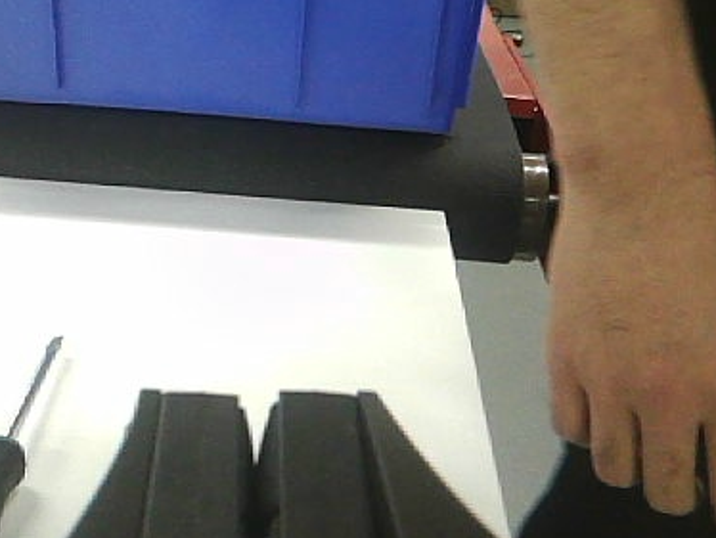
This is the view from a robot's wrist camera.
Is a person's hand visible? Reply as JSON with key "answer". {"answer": "yes"}
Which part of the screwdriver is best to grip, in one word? Handle
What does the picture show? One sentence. A dark two-fingered gripper is over a white surface with a screwdriver at the left, a blue bin on a black conveyor-like surface behind, and a person's arm and hand on the right.
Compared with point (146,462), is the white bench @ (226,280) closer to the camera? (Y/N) N
